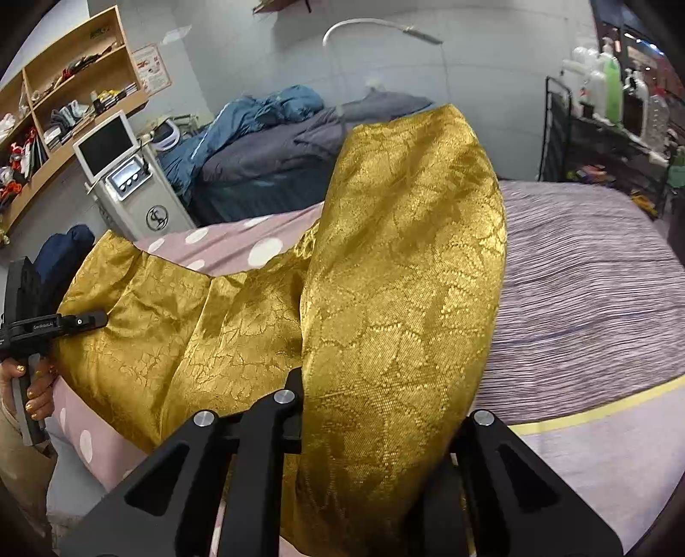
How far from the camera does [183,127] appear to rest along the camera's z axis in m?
1.82

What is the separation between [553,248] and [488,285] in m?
0.27

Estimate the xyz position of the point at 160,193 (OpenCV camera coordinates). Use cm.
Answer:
(-98.3, -45.5, 113.1)

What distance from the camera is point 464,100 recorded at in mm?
888

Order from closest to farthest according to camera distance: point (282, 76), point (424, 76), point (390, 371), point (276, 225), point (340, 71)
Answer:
1. point (390, 371)
2. point (276, 225)
3. point (424, 76)
4. point (340, 71)
5. point (282, 76)

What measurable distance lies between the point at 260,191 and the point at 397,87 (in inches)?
33.51

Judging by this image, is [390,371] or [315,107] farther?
[315,107]

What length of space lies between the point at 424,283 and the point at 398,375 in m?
0.03

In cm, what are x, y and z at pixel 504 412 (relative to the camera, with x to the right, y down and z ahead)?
(14.7, 12.2, 17.9)

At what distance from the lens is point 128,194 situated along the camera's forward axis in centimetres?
96.4

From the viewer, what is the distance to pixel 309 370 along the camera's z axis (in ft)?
0.25

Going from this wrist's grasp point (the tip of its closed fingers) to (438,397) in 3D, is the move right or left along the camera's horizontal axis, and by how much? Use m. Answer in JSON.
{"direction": "right", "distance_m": 0.025}

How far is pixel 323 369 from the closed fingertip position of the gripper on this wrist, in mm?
57

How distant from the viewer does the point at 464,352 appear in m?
0.07

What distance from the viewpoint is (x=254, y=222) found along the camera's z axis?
0.57 meters

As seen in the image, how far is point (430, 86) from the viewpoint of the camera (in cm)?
93.3

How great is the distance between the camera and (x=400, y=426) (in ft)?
0.20

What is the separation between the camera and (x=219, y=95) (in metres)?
1.81

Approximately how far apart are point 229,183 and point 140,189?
508 millimetres

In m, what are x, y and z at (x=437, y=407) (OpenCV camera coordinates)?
(0.026, 0.035, 0.062)

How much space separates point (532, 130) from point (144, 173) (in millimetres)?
1867

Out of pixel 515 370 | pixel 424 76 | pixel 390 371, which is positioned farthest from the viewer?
pixel 424 76

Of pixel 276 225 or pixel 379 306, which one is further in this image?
pixel 276 225

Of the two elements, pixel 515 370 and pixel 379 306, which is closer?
pixel 379 306

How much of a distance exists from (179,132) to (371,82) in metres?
1.59

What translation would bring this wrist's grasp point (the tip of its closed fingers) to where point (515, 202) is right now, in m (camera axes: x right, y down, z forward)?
(0.271, -0.154, 0.205)

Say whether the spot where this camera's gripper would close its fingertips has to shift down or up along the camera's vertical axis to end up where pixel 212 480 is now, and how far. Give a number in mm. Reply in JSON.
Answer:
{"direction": "down", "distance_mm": 18}
